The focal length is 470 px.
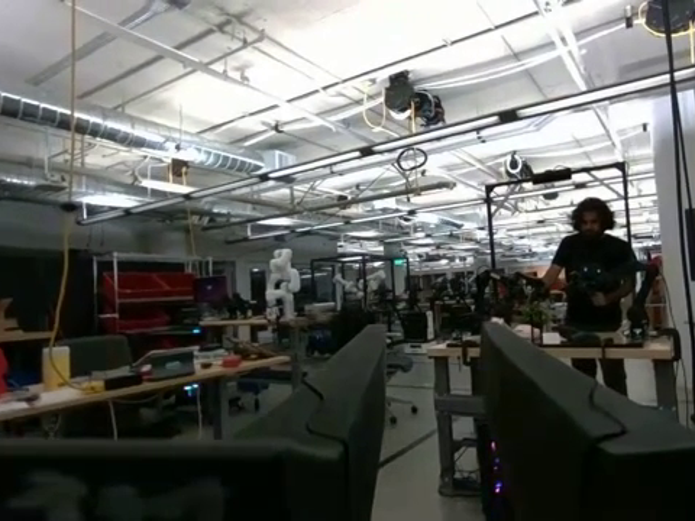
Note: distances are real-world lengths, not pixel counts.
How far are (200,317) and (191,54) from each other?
8.401ft

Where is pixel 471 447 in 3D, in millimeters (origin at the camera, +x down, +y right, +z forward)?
(1112, 737, 2714)

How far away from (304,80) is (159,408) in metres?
2.663

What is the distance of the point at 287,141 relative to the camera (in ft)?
15.710

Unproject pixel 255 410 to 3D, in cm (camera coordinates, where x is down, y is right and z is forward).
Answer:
(139.4, -84.4, 442.4)

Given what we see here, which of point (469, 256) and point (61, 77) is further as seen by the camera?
point (469, 256)

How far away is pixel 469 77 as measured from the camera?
374.2 cm

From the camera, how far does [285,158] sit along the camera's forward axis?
4949mm

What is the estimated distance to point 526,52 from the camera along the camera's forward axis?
3.494 metres

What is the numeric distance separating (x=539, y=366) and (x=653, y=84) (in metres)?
3.758

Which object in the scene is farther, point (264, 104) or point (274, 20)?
point (264, 104)

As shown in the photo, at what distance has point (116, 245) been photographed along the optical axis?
16.484 feet

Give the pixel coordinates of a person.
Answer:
(594, 275)

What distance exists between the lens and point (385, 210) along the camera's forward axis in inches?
202.97

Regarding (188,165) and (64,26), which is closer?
(64,26)

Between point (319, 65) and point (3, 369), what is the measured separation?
274.6 centimetres

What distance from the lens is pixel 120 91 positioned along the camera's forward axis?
374.7 centimetres

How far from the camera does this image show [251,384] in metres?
4.731
